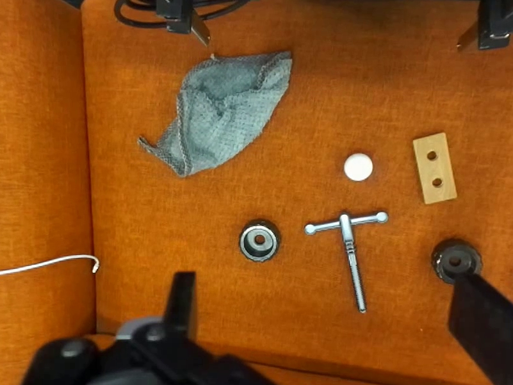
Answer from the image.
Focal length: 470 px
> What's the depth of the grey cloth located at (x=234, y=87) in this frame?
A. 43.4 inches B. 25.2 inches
B.
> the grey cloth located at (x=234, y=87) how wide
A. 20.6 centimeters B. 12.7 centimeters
B.
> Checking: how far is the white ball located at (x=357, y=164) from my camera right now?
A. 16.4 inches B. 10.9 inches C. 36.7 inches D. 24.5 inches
D.
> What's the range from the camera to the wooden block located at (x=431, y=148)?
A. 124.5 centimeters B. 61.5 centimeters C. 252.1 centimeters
B.
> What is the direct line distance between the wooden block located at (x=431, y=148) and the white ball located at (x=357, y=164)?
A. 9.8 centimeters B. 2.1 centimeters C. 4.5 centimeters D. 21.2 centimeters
A.
